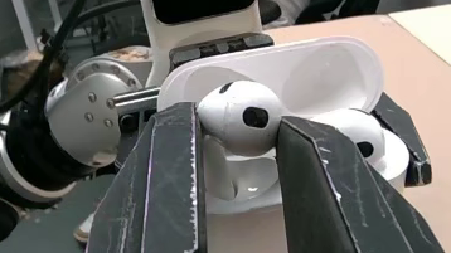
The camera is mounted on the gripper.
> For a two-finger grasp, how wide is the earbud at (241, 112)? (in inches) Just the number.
0.7
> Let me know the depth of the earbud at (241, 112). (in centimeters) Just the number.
9.8
